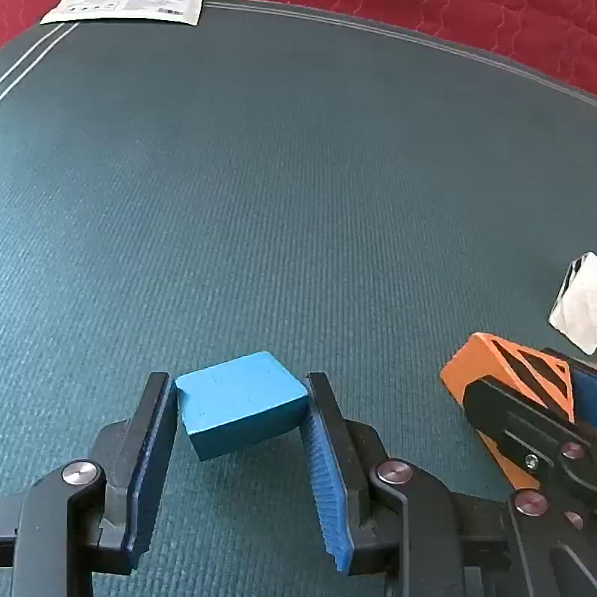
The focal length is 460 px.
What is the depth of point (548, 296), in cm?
19.0
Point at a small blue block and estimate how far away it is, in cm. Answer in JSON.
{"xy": [237, 402], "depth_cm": 10.9}
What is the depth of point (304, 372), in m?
0.153
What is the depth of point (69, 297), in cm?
16.3
